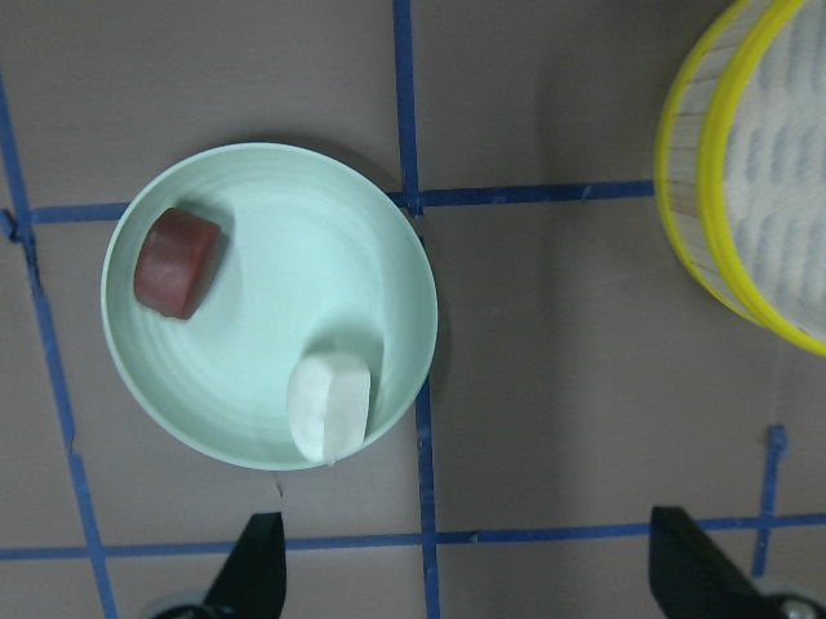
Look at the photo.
Please report the left/right offset of the plate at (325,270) from the gripper. Measure in cm.
left: 7.1 centimetres
How big a vertical shift, in the end effector's frame, aims the gripper at the plate, in cm?
up: 5.9 centimetres
I need the approach-axis distance from the fingertips to the plate. Measure in cm.
22.4 centimetres
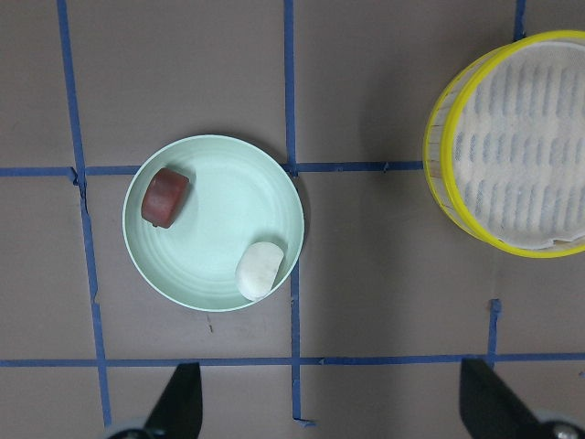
Please report the left/right offset of the plate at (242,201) from the gripper. Measure in cm.
left: 7.6 centimetres
How big a vertical shift, in the end effector's frame, aims the gripper at the plate, in cm?
up: 4.2 centimetres
I need the approach-axis distance from the fingertips to the plate. Measure in cm.
33.6 centimetres
